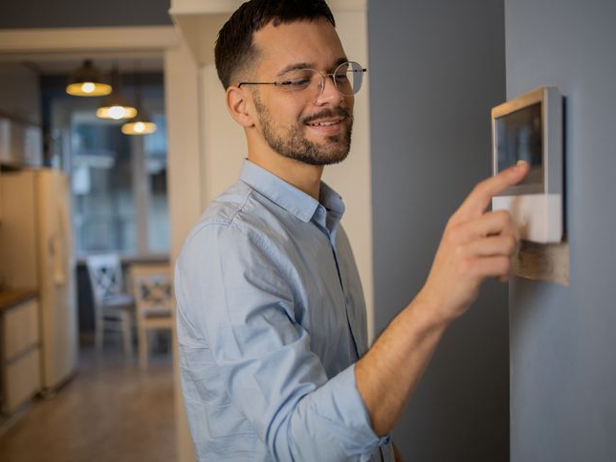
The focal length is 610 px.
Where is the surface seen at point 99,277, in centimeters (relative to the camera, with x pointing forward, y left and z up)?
(732, 251, -56)

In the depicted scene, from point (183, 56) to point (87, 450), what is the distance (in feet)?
9.01

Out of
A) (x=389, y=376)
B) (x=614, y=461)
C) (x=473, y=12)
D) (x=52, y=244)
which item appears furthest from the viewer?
(x=52, y=244)

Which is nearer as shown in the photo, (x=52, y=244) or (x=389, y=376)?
(x=389, y=376)

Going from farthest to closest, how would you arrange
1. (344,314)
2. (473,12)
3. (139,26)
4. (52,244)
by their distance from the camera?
1. (52,244)
2. (139,26)
3. (473,12)
4. (344,314)

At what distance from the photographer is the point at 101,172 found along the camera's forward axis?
8.04 m

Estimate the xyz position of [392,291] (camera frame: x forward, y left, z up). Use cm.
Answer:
(215, -30, -21)

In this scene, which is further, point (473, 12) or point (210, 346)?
point (473, 12)

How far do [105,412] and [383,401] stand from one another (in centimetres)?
471

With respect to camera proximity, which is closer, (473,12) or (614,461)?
(614,461)

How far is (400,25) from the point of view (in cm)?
211

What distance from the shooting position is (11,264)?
5366 millimetres

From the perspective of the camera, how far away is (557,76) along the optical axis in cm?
68

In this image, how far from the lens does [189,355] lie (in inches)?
40.2

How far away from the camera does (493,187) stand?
675 mm

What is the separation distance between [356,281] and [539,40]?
0.70 metres

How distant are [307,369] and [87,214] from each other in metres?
7.77

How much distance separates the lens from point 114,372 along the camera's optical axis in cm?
615

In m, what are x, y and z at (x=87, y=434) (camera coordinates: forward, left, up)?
(4.44, 1.60, -1.48)

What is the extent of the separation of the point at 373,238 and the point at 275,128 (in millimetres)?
1131

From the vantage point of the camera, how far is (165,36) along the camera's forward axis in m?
3.07

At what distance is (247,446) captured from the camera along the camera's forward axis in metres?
0.99

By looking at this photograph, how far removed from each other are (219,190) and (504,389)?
48.2 inches
